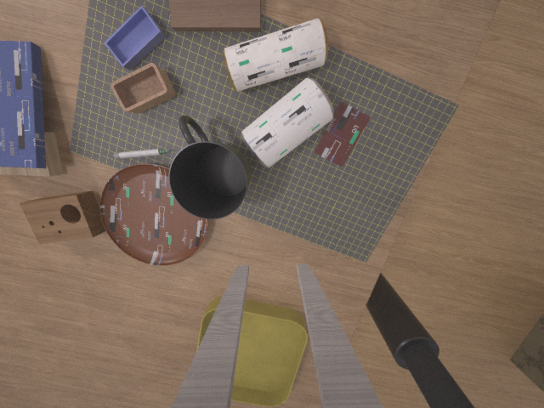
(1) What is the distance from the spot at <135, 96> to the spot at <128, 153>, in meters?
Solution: 0.089
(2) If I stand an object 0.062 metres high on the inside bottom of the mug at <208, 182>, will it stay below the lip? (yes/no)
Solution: yes
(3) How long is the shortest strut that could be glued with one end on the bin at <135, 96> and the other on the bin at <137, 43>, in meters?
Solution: 0.016
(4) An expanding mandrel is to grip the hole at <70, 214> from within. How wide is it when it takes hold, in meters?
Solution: 0.033
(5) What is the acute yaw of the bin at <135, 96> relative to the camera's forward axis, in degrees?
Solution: 64
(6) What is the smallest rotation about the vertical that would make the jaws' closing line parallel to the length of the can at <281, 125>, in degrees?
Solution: 36
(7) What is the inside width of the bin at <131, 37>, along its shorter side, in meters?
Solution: 0.032
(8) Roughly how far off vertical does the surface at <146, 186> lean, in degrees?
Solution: 90
